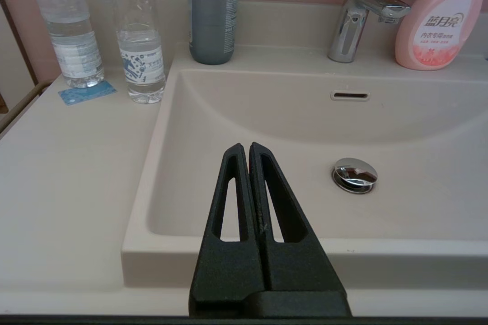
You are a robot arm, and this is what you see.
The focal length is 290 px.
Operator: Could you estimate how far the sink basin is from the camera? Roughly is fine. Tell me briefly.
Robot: 48 cm.
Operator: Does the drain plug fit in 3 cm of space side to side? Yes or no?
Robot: No
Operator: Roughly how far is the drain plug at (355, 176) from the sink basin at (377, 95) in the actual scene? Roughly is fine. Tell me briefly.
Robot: Around 15 cm, point to point.
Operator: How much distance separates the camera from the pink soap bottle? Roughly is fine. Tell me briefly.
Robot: Somewhere near 45 cm.
